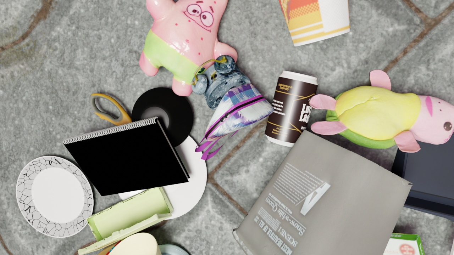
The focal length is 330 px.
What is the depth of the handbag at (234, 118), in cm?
59.7
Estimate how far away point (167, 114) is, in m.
0.593
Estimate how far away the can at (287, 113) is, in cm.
59.4
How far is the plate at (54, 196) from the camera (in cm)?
73.1
